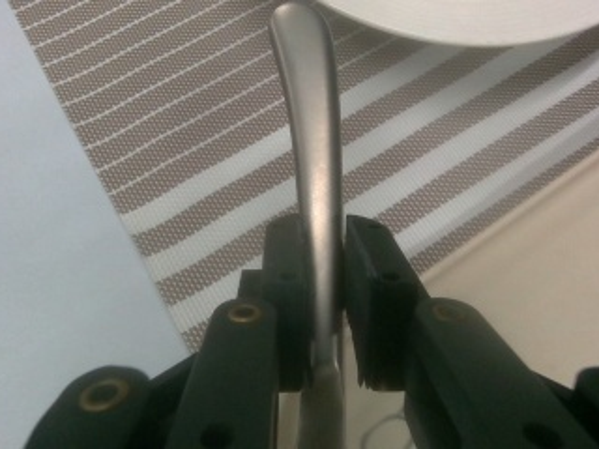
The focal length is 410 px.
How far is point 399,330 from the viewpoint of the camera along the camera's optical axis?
0.08 metres

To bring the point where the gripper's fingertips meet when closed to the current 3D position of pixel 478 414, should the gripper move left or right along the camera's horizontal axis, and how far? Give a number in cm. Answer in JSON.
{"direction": "right", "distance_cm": 1.7}

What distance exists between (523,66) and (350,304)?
0.537ft

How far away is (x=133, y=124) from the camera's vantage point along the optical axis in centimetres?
18.1

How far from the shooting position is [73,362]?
0.506ft

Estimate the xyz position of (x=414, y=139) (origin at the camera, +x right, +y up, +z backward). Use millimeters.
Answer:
(50, 37, -181)

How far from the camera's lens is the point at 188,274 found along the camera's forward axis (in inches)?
6.45

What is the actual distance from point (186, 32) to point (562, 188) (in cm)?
18.4

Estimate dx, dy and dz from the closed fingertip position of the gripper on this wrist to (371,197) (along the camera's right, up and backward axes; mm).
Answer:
(25, 19, -61)

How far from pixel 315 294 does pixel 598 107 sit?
6.88 inches

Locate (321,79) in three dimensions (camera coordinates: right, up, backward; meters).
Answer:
(0.005, 0.038, -0.106)

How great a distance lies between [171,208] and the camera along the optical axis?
0.560ft

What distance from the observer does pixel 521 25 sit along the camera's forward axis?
0.526 ft

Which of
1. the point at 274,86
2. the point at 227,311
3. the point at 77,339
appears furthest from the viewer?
the point at 274,86

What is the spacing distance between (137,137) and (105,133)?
0.01m

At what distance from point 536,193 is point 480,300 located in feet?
0.17

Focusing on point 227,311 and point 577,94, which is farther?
point 577,94

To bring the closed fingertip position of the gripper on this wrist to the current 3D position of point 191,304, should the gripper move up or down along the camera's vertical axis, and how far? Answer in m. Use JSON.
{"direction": "down", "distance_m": 0.024}

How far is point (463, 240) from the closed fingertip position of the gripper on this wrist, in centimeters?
8.2

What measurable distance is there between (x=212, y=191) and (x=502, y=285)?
0.408 feet

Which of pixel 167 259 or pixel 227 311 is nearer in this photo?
pixel 227 311

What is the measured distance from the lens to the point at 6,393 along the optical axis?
15.1 cm

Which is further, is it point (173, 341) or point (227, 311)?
point (173, 341)

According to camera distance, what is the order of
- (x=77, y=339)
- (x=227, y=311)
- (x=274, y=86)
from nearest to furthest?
(x=227, y=311) → (x=77, y=339) → (x=274, y=86)

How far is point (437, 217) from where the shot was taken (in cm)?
17.2

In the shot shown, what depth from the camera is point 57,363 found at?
0.15 metres

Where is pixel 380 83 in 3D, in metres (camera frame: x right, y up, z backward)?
(0.037, 0.065, -0.187)
